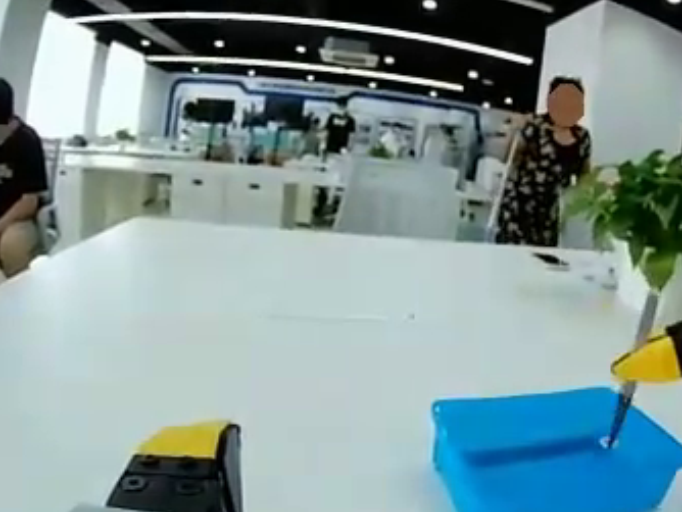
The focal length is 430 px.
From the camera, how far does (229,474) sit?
0.093 metres

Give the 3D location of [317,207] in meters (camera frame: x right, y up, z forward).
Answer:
(-0.205, 0.407, 3.664)

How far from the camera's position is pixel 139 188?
3182mm

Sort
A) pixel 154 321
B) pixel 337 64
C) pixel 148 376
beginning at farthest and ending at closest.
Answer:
1. pixel 337 64
2. pixel 154 321
3. pixel 148 376

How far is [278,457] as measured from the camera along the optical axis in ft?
1.051

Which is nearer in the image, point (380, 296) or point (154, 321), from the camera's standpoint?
point (154, 321)

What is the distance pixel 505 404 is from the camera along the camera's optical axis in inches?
12.33

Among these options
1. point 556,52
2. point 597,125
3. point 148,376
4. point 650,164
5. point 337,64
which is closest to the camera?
point 148,376

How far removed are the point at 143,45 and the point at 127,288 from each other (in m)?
6.237

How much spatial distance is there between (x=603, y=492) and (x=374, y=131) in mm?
5010

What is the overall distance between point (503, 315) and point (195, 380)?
47.1 cm

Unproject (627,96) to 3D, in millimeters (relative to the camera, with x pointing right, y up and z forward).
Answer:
(1962, 1133, 2384)

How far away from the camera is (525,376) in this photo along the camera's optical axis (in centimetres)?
45.4

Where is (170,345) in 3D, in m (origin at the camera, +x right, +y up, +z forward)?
(-0.208, -0.105, 0.479)

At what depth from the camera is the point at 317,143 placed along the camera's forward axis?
16.473ft

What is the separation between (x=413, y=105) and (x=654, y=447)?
5.027 m

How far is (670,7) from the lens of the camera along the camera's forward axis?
221.1 cm

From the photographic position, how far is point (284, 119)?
201.16 inches

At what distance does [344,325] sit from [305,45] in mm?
5194

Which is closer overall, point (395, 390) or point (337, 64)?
point (395, 390)

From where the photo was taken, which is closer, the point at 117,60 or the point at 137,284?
the point at 137,284

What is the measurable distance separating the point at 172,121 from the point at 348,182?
4.940 metres

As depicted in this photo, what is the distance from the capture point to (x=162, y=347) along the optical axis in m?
0.474
